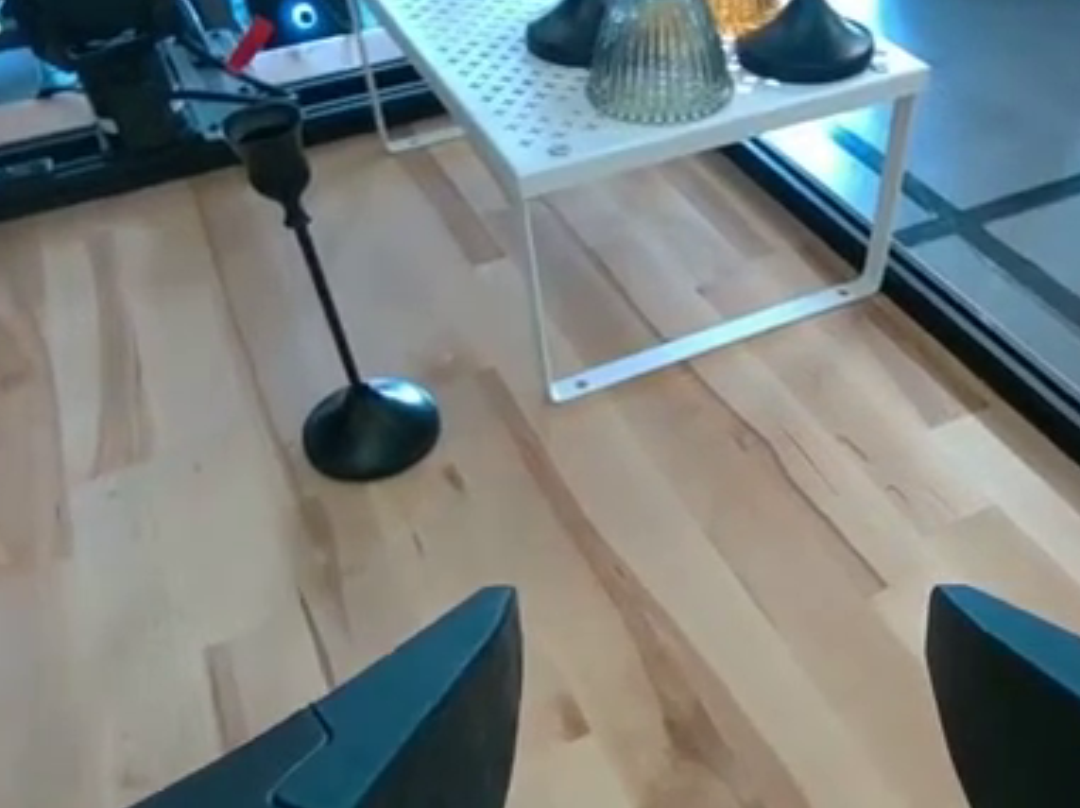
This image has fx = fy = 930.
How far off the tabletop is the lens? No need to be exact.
Approximately 13 inches
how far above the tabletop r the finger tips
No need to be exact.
Approximately 9 inches
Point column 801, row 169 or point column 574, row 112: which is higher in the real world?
Point column 574, row 112
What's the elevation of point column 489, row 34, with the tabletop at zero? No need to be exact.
Approximately 5 inches
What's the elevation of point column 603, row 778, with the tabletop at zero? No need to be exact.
Approximately 0 inches
